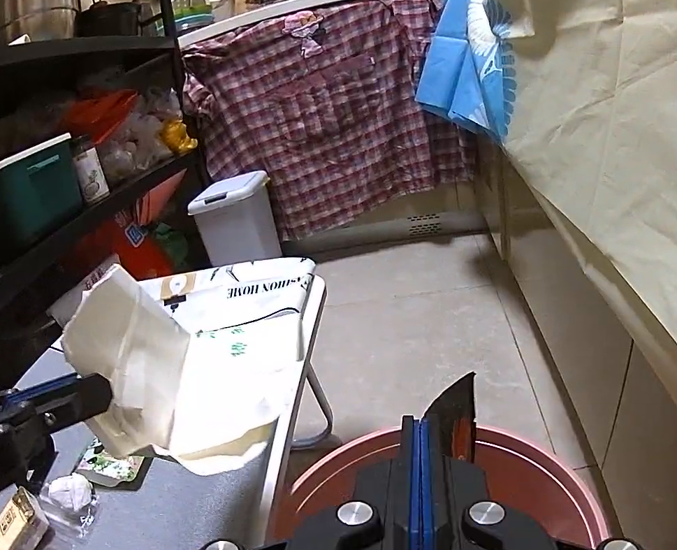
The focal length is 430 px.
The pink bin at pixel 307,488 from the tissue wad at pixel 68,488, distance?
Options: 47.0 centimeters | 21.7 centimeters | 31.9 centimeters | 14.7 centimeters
21.7 centimeters
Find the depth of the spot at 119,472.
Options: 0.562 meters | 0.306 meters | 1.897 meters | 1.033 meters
0.306 meters
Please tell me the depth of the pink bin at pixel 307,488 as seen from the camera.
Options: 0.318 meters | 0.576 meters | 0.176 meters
0.318 meters
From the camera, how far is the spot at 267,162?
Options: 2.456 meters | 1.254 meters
1.254 meters
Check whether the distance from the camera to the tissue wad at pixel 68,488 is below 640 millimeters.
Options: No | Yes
Yes
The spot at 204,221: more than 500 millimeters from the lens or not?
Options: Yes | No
Yes
